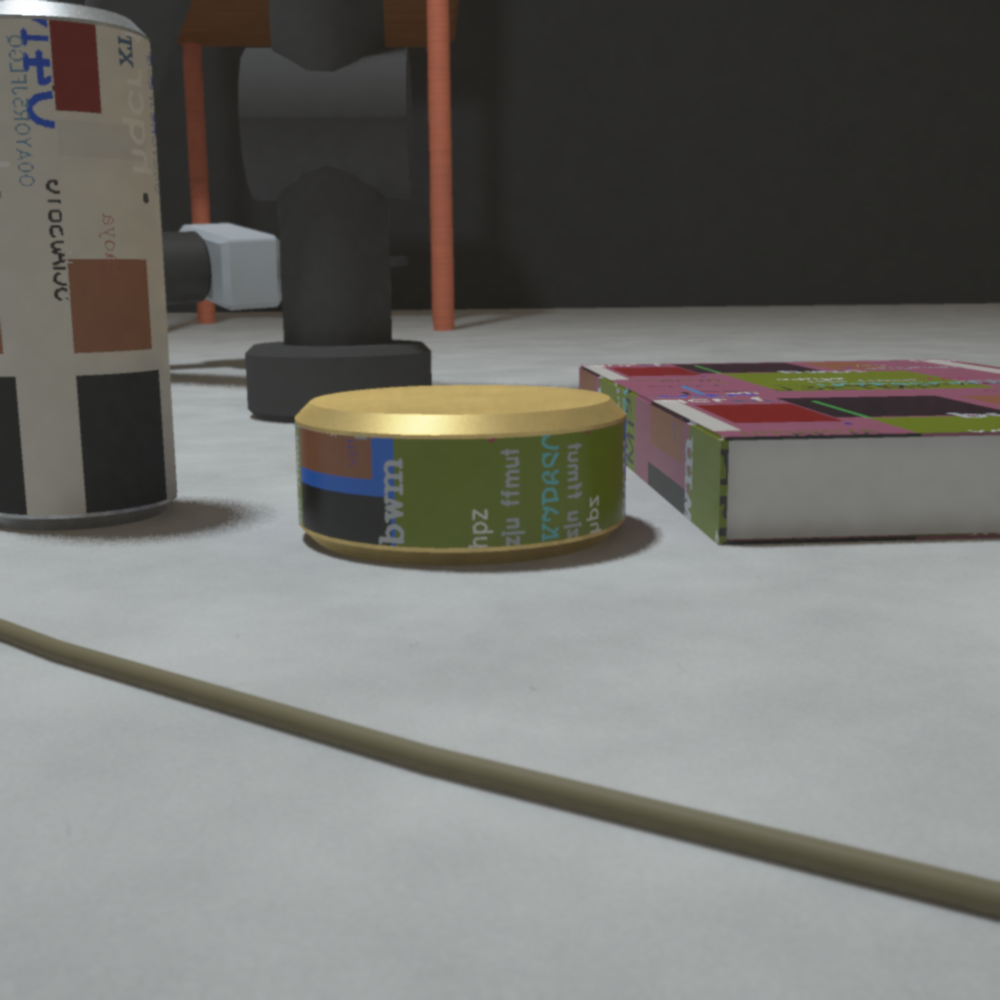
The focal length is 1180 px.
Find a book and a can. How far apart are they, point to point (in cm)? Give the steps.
Book: pixel (815, 446), depth ≈ 28.9 cm
Can: pixel (461, 472), depth ≈ 26.4 cm
Gap across the image ≈ 8.7 cm
Depth gap = 28.9 − 26.4 = 2.5 cm
Total distance = √(gap across the image² + depth gap²) = √(8.7² + 2.5²) = 9.1 cm
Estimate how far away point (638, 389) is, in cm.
40.9
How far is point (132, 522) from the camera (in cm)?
32.5
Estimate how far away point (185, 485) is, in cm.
38.4
